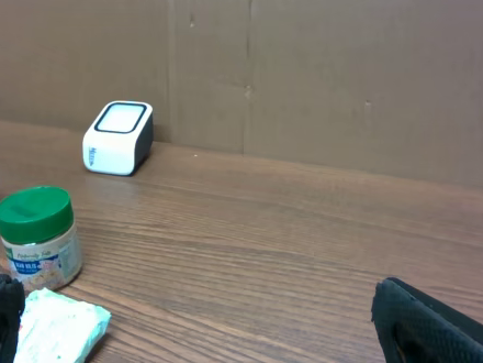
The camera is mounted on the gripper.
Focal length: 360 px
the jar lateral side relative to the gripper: Left.
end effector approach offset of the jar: 20.0 cm.
